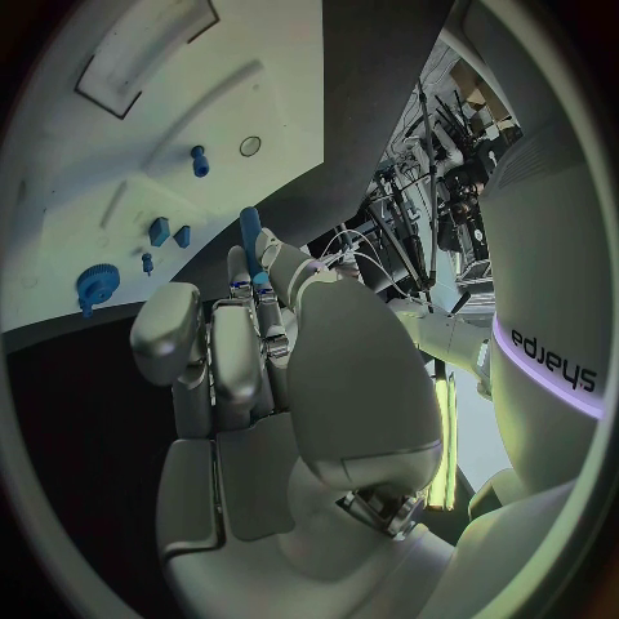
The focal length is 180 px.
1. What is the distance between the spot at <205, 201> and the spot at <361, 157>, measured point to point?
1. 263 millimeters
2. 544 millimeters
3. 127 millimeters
1. 263 millimeters
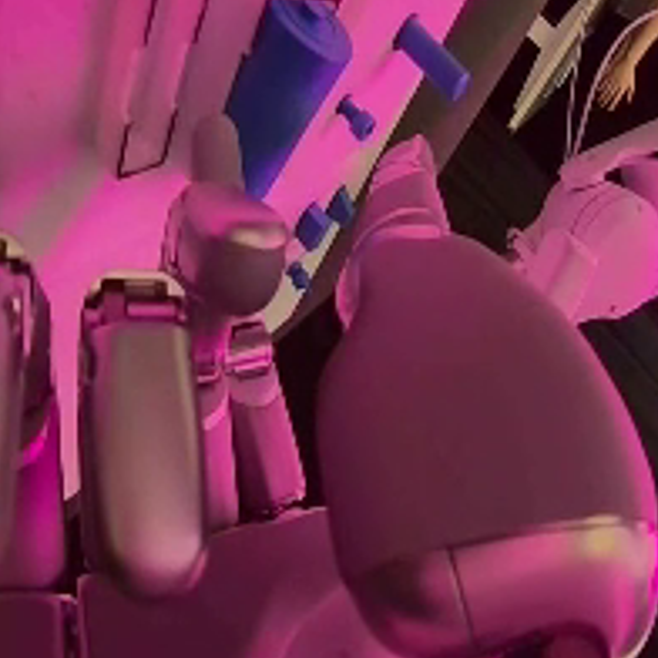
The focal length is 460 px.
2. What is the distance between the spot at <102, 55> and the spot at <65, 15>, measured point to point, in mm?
16 millimeters
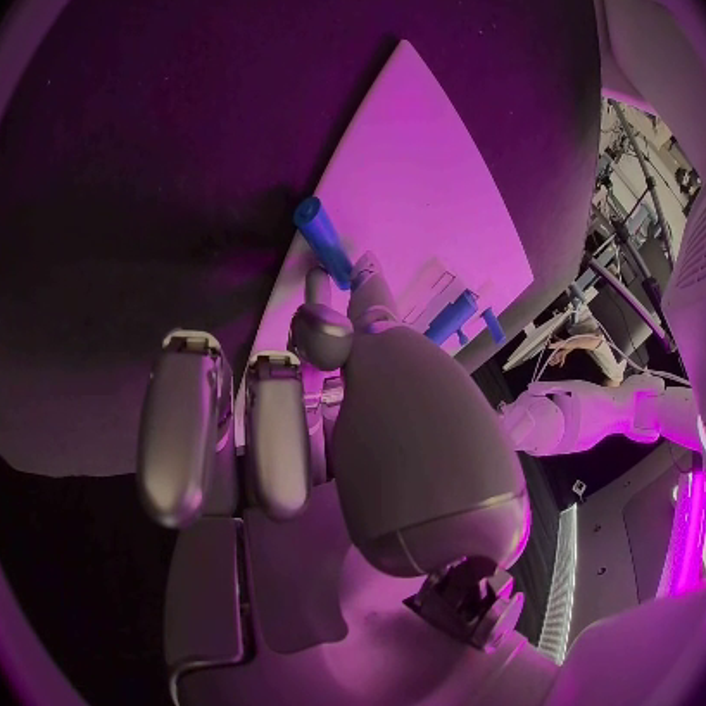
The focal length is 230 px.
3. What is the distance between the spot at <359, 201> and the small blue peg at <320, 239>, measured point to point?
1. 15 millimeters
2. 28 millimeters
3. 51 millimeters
2. 28 millimeters
